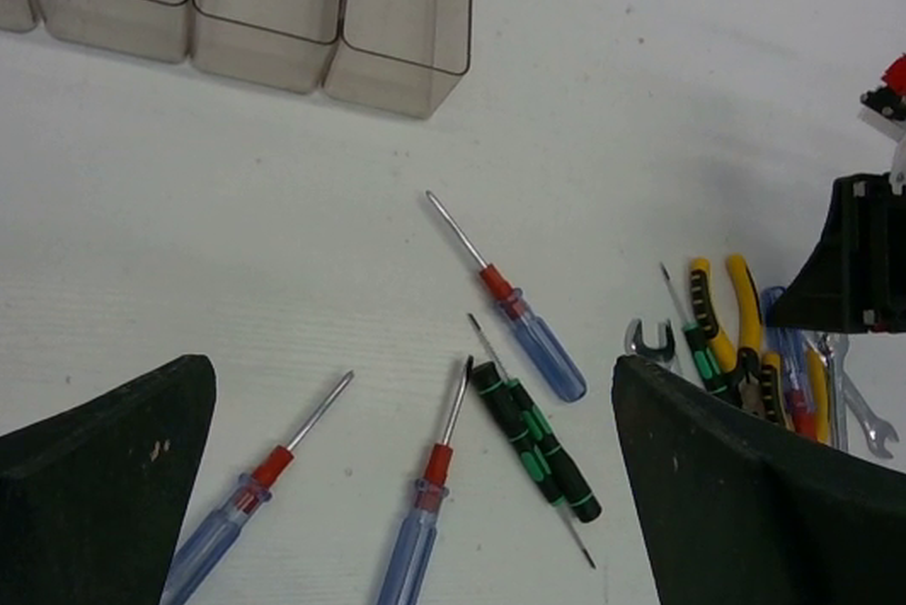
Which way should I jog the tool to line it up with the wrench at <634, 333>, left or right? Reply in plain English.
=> Should be right.
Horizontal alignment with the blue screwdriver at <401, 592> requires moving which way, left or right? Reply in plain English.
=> For the blue screwdriver at <401, 592>, it's left.
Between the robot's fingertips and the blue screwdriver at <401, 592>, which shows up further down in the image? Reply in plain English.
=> The blue screwdriver at <401, 592> is further down in the image.
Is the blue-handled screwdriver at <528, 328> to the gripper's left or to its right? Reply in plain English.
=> right
